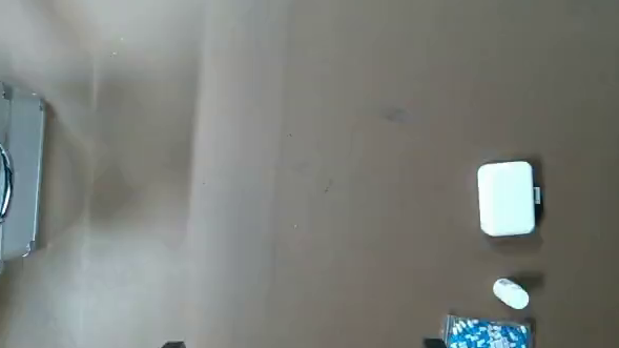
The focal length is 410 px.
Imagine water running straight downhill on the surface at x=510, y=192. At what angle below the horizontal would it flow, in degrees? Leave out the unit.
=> 3
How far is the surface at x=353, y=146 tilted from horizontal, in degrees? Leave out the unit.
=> 0
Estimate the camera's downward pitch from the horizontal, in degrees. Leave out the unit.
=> 87
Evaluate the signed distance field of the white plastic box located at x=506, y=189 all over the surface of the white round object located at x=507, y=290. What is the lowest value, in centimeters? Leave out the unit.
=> 7.0
